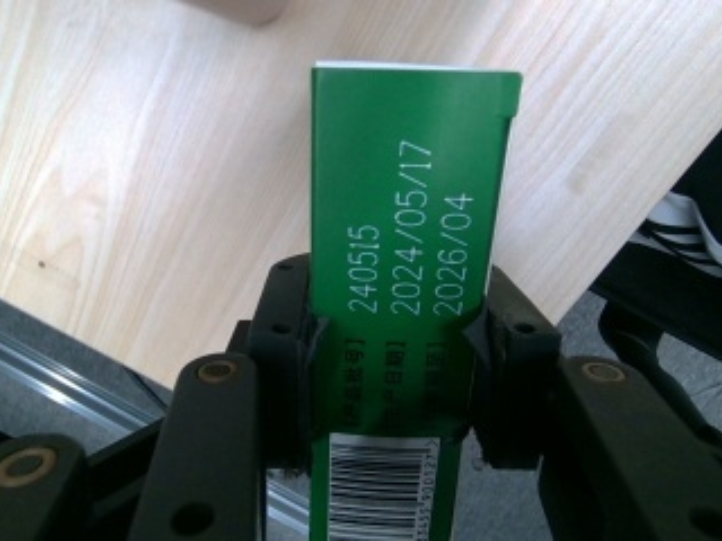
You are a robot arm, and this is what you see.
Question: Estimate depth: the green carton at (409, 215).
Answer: 7.8 centimetres

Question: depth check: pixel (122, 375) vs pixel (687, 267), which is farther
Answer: pixel (122, 375)

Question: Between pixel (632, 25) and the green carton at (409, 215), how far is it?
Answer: 19.1 centimetres

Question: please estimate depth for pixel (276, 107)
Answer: 22.4 centimetres

